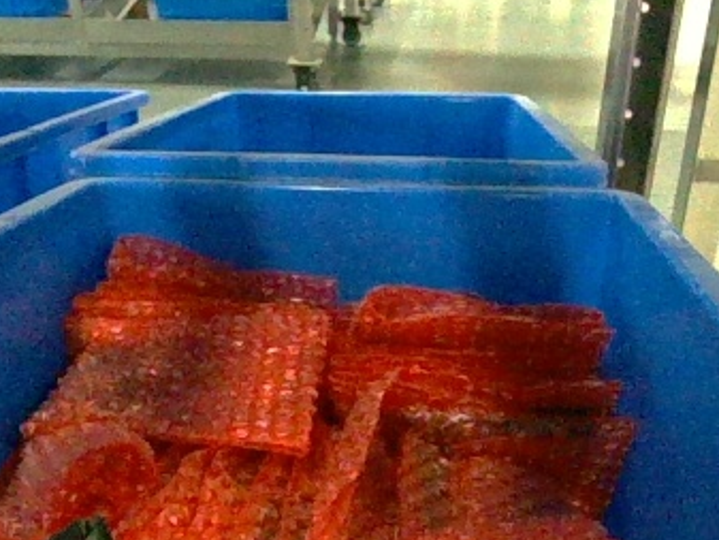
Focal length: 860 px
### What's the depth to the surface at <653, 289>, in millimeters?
about 401 mm

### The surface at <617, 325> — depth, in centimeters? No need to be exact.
about 46 cm

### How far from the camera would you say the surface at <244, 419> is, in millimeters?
about 385 mm

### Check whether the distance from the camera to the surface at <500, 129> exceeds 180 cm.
no

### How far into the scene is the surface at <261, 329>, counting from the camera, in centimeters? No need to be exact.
about 45 cm

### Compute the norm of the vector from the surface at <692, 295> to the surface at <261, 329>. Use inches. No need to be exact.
about 9 in

